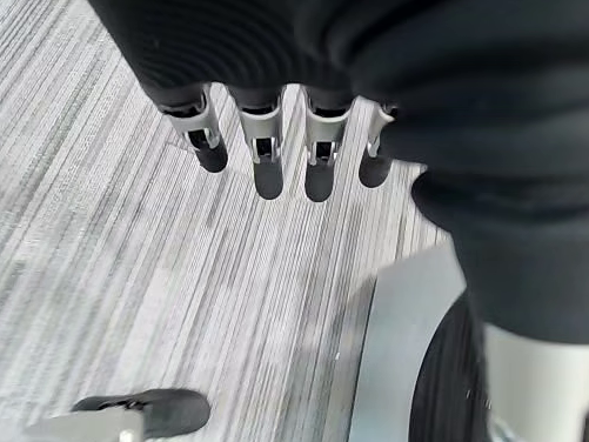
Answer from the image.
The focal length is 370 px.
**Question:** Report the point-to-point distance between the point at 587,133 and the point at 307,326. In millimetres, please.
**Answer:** about 598 mm

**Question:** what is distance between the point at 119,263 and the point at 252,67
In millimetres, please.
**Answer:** about 564 mm

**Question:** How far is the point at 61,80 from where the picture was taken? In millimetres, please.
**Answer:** about 641 mm

